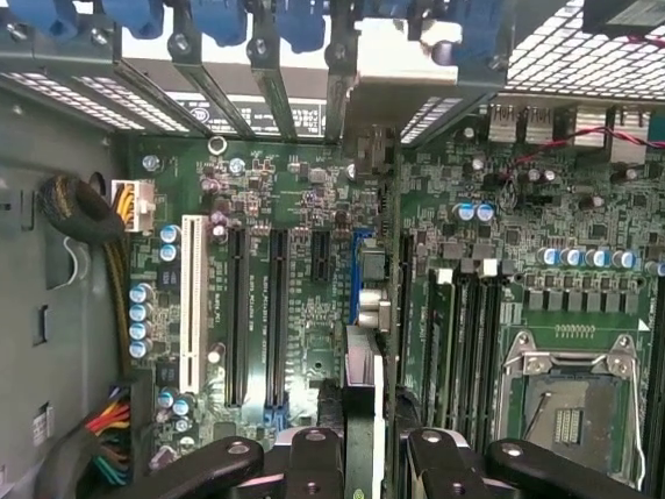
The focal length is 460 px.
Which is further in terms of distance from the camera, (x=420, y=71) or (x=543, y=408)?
(x=543, y=408)

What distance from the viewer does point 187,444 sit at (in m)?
0.235

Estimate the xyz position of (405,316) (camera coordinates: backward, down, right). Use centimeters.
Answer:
(-23.3, 3.4, 3.7)

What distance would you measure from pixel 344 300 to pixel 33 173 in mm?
143

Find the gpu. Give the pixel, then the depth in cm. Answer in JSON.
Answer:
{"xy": [360, 375], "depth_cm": 13.3}

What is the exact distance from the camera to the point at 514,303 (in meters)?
0.236

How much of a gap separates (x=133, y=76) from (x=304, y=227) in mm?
113

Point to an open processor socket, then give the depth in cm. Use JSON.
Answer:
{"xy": [571, 411], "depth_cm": 23.9}

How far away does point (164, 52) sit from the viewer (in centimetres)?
12.0

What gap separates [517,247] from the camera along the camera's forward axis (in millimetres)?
234

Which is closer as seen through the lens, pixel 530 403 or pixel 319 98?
pixel 319 98

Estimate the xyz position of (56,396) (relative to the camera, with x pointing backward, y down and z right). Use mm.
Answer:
(-183, 59, -111)

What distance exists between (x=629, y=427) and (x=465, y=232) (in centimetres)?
14.1

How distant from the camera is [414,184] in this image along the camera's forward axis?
0.759 ft

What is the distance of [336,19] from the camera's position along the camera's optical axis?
11.8cm

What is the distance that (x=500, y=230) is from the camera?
0.234 metres

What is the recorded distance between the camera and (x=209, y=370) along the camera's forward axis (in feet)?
0.761

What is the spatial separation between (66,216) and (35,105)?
40 mm

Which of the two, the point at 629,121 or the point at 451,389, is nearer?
the point at 629,121
